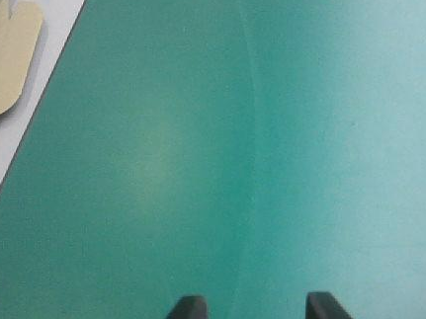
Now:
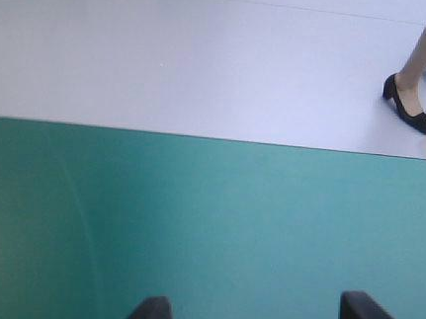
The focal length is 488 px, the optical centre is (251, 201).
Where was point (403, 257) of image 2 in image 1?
out of view
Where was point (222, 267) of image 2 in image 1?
[412, 82]
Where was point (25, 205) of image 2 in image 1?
[185, 5]
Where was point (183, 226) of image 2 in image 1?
[364, 34]
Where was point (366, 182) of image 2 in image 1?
out of view
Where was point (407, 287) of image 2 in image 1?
out of view
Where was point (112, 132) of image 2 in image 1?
out of view
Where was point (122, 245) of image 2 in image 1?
[289, 51]
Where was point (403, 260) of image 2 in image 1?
out of view
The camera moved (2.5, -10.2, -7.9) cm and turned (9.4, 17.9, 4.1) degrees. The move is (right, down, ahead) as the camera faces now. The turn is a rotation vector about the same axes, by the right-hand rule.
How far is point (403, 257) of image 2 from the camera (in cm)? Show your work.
Match in image 1: out of view, so can't triangulate
Estimated depth ≈ 56.3 cm
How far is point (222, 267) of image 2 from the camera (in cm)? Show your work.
Match in image 1: (412, 82)
Lens distortion: small
Without the rotation = (412, 82) rotated by (-9.4, -17.9, -4.1) degrees = (246, 163)
Disparity in y = 163 - 267 = -104 px
Pixels from centre = 163 - 201 = -38 px
Depth = (focal length × move down - pixels from centre × move ahead) / disparity = (488 × (-10.2) - (-38) × (-7.9)) / (-104) = (-4977.6 - 300.2) / (-104) = -5277.8 / (-104) = 50.7 cm
